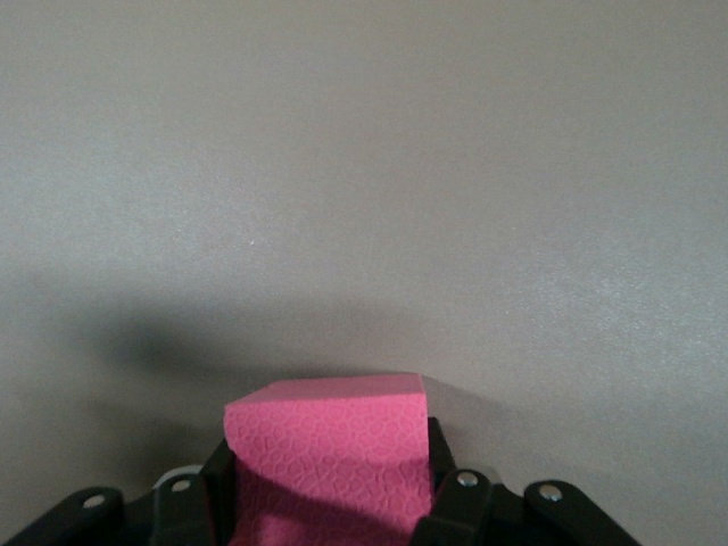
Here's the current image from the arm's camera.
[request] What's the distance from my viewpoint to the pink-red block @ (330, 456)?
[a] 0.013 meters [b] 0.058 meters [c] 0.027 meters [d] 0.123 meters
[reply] d
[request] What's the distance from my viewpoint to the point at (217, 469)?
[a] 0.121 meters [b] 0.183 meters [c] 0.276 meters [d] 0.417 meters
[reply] a
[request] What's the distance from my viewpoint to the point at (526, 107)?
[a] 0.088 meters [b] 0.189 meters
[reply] b
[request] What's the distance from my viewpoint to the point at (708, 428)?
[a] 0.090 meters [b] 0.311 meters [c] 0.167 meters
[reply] c
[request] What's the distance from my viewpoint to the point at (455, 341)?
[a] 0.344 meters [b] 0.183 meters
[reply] b
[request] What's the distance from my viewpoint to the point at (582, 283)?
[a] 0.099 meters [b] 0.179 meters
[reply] b
